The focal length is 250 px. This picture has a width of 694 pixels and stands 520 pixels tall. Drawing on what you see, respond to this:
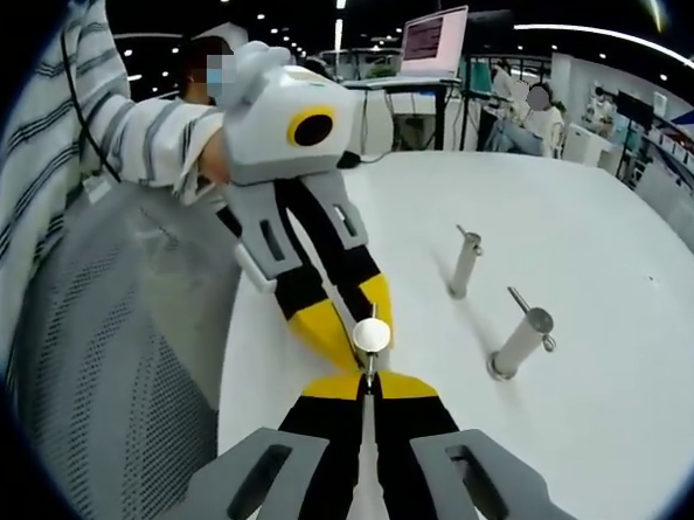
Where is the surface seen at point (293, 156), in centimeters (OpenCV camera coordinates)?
(-3.1, -5.9, 13.0)

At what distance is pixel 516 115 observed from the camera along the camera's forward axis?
1.43m

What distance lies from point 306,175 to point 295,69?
0.239 ft

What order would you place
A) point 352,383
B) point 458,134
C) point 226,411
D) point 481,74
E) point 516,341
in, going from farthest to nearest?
point 458,134, point 481,74, point 226,411, point 516,341, point 352,383

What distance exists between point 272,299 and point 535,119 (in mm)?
2336

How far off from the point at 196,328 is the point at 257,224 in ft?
0.46

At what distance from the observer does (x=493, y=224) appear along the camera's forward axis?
0.28 m

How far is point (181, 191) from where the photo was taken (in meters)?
0.19

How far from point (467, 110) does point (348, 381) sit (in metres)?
2.04

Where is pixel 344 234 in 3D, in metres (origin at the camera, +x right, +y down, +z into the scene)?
(-0.002, -0.016, 0.159)

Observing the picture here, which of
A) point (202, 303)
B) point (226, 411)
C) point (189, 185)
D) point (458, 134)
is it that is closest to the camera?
point (226, 411)

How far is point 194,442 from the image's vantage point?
0.14m

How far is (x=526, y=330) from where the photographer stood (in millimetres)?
113

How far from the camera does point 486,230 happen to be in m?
0.28

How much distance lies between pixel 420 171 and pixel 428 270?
261mm

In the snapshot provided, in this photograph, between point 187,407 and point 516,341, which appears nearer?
point 516,341

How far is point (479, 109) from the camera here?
157.2cm

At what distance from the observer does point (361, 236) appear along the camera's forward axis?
163mm

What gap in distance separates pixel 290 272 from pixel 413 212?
0.23 metres

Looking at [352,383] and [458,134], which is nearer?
[352,383]

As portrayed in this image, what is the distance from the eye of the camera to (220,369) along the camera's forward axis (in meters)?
0.19

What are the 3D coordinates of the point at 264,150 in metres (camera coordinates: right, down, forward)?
(-0.044, -0.058, 0.117)

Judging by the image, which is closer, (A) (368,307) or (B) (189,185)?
(A) (368,307)
